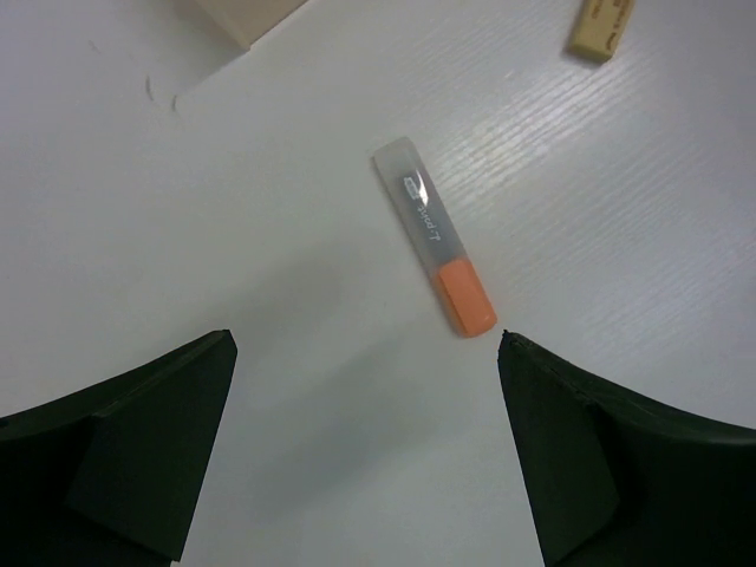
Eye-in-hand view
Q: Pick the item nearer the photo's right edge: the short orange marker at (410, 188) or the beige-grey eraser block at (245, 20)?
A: the short orange marker
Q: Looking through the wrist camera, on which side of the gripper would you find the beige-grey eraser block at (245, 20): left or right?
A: left
